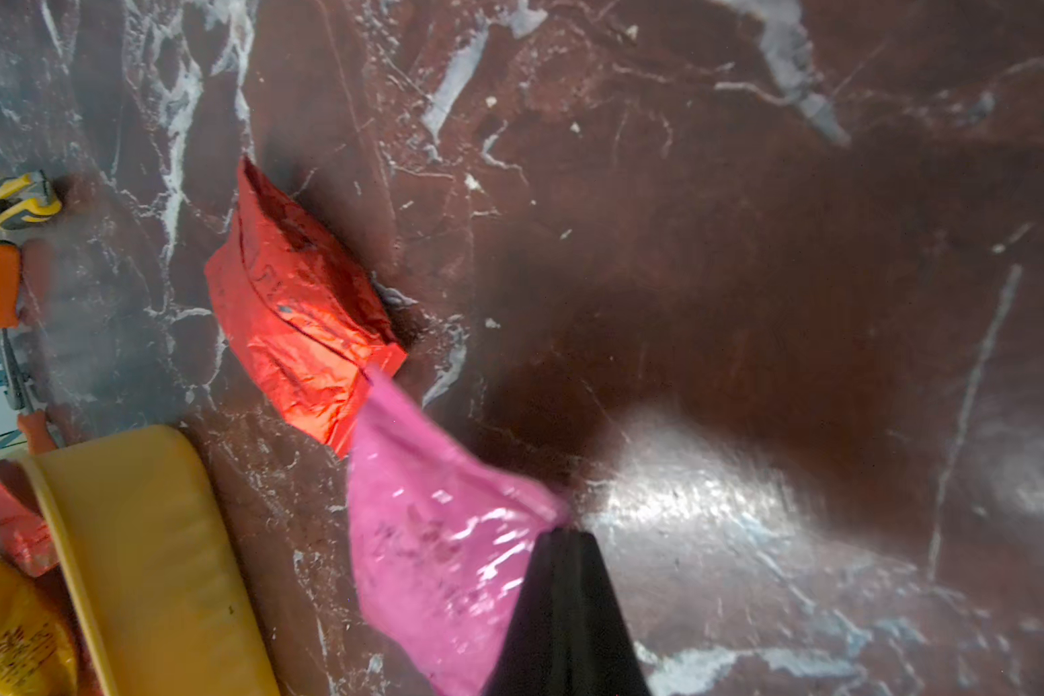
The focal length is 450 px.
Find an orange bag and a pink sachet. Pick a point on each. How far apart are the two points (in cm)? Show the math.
Orange bag: pixel (297, 306), depth: about 15.3 cm
Pink sachet: pixel (449, 522), depth: about 11.1 cm
Offset across the image: about 7.8 cm
Depth offset = 15.3 - 11.1 = 4.2 cm
Total distance = sqrt(offset across the image^2 + depth offset^2) = sqrt(7.8^2 + 4.2^2) = 8.9 cm
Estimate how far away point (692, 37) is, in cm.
9.8
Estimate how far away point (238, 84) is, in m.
0.189
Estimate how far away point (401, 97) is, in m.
0.144
